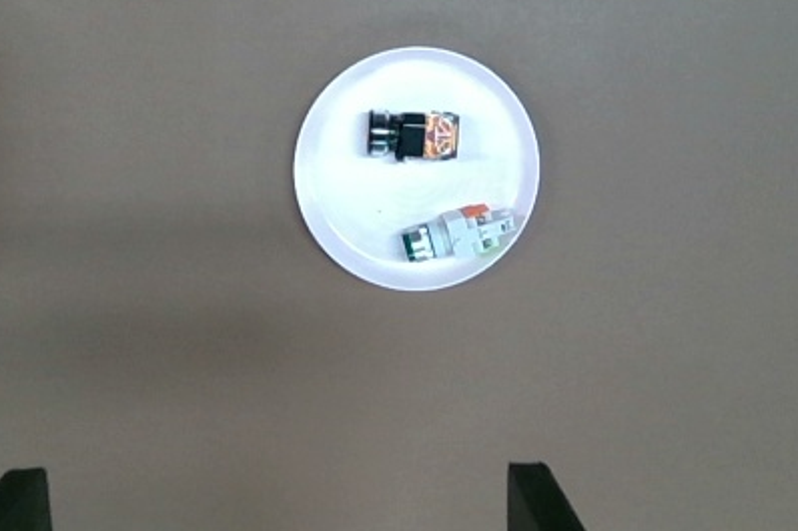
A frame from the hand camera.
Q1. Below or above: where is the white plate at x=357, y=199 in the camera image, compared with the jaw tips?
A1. Above.

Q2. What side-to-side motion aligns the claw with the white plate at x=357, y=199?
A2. Right: 0.037 m.

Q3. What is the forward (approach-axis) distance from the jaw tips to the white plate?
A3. 0.443 m.

